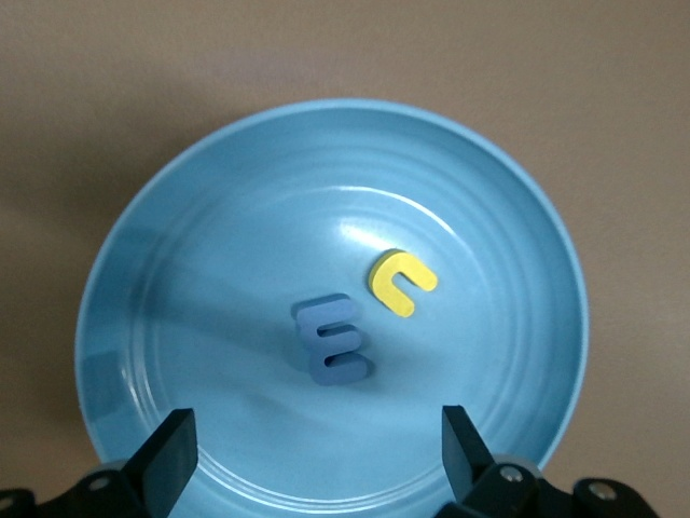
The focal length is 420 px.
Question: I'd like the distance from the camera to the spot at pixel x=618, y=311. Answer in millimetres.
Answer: 199 mm

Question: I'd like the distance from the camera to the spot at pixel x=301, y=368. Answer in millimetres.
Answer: 179 mm

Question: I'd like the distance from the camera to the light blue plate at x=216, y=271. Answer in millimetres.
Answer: 165 mm

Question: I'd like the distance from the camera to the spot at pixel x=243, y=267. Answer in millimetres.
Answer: 167 mm

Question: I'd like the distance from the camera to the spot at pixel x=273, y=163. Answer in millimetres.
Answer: 155 mm

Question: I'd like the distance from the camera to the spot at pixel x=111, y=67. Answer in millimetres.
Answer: 151 mm

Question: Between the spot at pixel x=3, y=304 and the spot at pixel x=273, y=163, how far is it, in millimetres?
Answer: 119 mm

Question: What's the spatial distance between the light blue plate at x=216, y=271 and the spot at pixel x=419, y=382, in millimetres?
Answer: 101 mm

